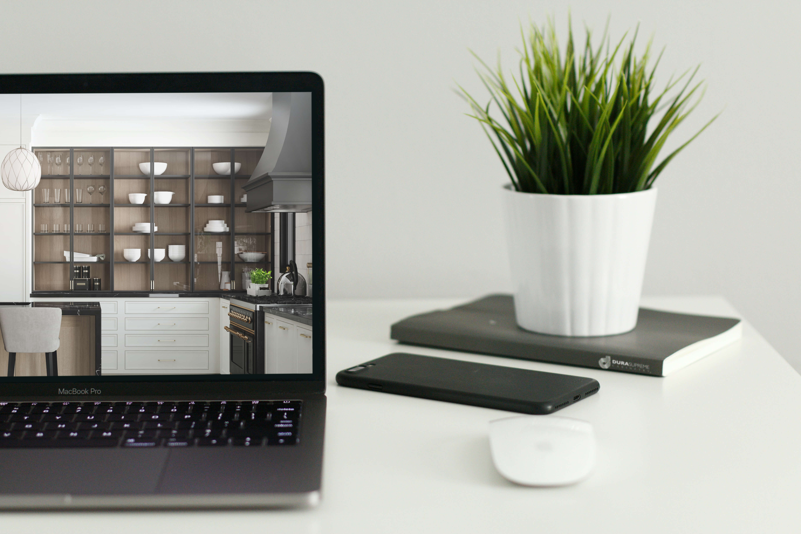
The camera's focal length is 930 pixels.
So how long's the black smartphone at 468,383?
It's about 6.5 inches long.

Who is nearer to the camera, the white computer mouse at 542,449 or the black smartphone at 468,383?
the white computer mouse

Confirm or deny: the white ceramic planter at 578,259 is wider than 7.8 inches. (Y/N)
N

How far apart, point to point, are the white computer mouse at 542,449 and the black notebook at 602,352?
Roughly 7.2 inches in a straight line.

